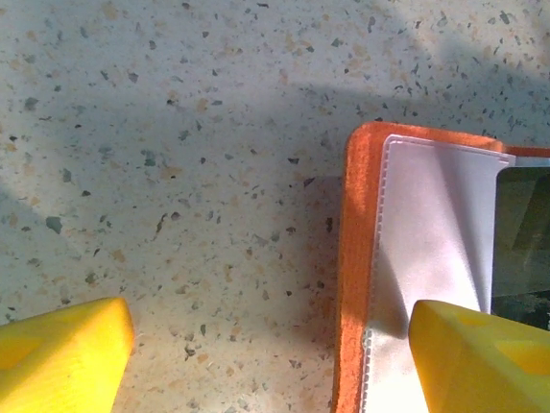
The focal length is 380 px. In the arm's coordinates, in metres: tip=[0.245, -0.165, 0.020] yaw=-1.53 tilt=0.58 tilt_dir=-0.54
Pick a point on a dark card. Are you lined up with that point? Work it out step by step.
Dark card: pixel (532, 240)
Going straight down, the gripper lands at: (254, 304)
Offset right in the picture: about 0.086 m
Offset up in the picture: about 0.016 m
Picture right, in the arm's axes = (cos(yaw), sin(yaw)) = (cos(-1.53), sin(-1.53)) = (0.041, -0.999)
Picture up, in the arm's axes = (-sin(yaw), cos(yaw)) = (0.999, 0.041)
Move = offset right * picture right + offset up * picture up = 0.086 * (0.041, -0.999) + 0.016 * (0.999, 0.041) = (0.020, -0.085) m
Goal = tip + move = (0.245, -0.165) + (0.020, -0.085) = (0.265, -0.250) m
Distance to move = sqrt(0.020^2 + (-0.085)^2) = 0.087 m
Lined up (within 0.02 m)? 0.087 >= 0.02, so no
